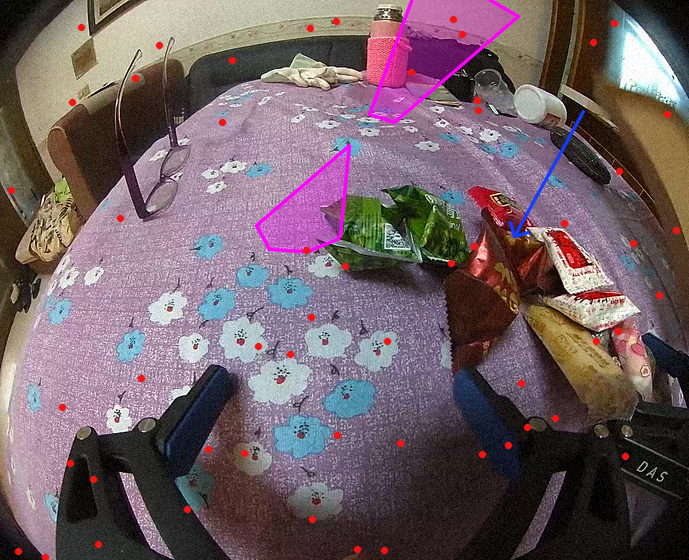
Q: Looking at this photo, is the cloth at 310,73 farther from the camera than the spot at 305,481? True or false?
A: True
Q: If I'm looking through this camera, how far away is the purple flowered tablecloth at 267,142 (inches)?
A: 9.4in
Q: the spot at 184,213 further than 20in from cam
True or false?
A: False
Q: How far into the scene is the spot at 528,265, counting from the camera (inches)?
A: 4.8in
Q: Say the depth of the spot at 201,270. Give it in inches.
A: 5.8in
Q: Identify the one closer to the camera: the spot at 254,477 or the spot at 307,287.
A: The spot at 254,477
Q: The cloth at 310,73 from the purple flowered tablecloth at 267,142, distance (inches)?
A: 11.4in
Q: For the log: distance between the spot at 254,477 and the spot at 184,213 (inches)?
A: 7.5in
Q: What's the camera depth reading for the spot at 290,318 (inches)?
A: 5.1in
